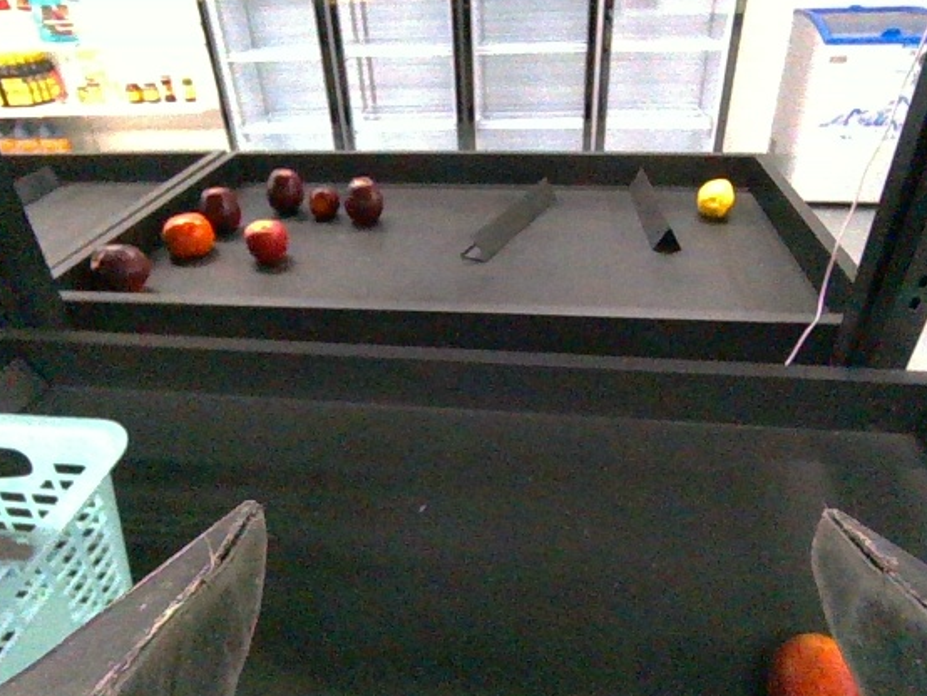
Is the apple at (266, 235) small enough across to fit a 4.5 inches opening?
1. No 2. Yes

2.

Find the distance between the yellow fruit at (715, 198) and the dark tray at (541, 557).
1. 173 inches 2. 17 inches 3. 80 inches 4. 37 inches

4.

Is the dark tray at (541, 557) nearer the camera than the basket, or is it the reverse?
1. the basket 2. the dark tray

1.

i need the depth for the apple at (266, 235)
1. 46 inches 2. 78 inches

1.

